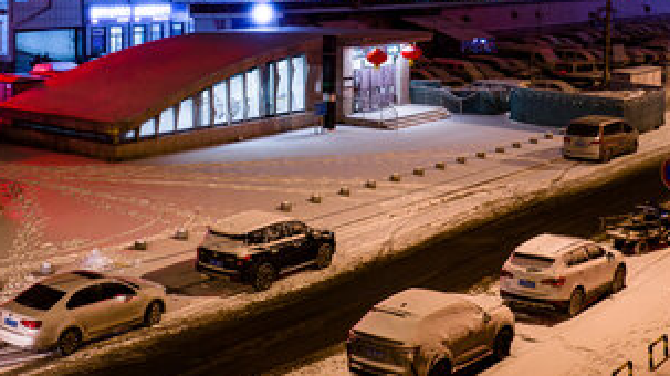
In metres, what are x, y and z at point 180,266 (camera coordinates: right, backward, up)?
(-4.02, -27.83, -2.03)

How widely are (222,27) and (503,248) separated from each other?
1749 inches

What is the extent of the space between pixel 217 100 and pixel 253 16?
24089 millimetres

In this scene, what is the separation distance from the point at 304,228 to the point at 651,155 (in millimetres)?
24758

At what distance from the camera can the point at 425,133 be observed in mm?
52613

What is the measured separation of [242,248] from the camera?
25.8 metres

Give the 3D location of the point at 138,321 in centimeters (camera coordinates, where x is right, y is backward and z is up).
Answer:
(-419, -2270, -284)

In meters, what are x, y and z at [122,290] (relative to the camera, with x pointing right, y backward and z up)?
(-4.43, -22.27, -2.14)

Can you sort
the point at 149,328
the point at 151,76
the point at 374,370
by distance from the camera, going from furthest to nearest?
the point at 151,76
the point at 149,328
the point at 374,370

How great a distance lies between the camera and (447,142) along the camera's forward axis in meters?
49.8

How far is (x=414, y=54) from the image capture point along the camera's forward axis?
191ft

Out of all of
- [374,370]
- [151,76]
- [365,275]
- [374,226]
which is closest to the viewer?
[374,370]

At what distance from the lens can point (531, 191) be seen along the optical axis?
1535 inches

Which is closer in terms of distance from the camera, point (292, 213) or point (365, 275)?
point (365, 275)

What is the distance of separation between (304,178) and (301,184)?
1.40 m

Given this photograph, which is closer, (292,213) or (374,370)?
(374,370)

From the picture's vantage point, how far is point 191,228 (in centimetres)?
3201

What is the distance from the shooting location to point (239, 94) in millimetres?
48973

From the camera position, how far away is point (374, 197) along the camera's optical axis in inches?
1453

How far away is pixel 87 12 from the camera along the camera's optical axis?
75.8 m

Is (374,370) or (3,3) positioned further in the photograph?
(3,3)

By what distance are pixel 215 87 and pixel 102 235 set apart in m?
17.9

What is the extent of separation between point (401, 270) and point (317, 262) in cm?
216
